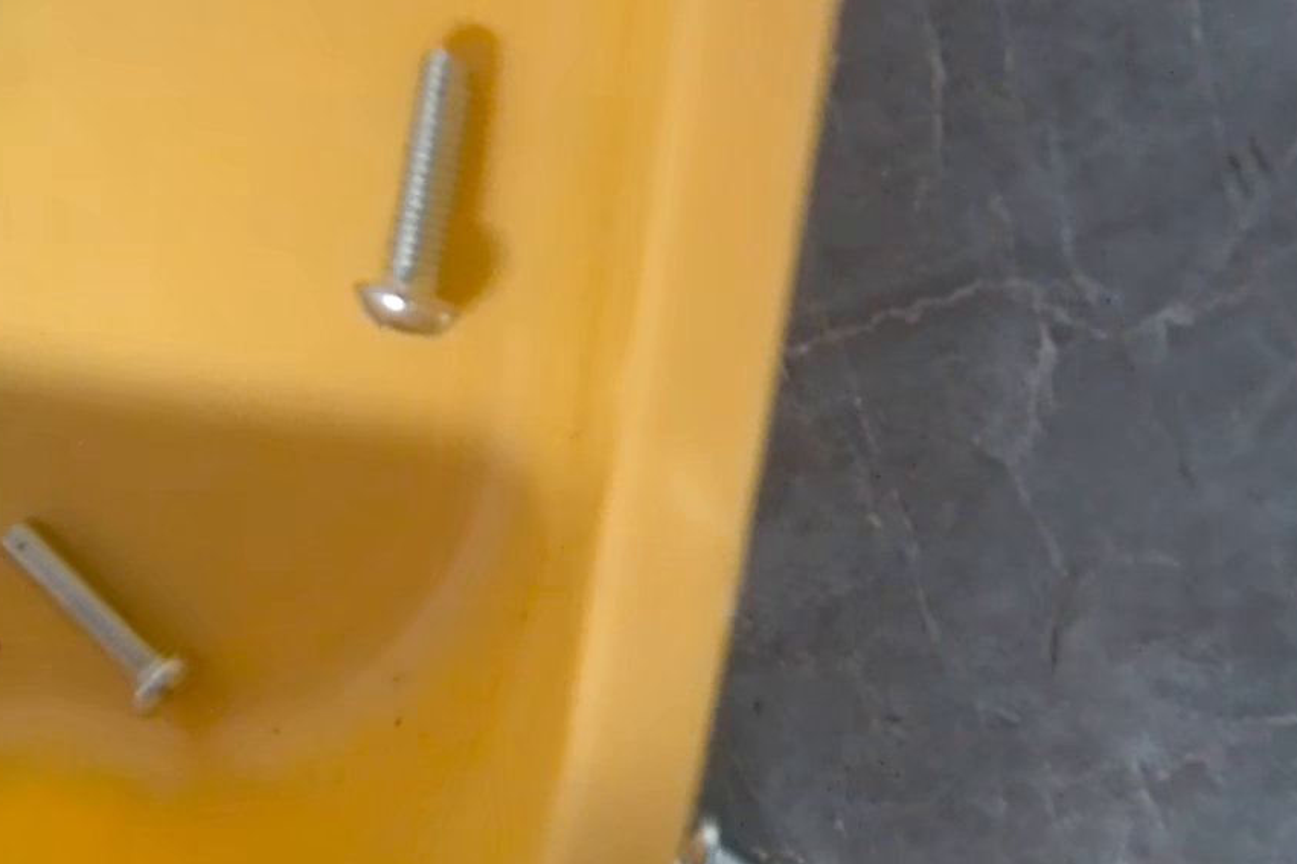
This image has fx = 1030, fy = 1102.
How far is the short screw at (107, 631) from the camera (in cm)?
10.3
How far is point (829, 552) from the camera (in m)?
0.109
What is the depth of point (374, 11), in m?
0.095
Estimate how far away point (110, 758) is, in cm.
10.8
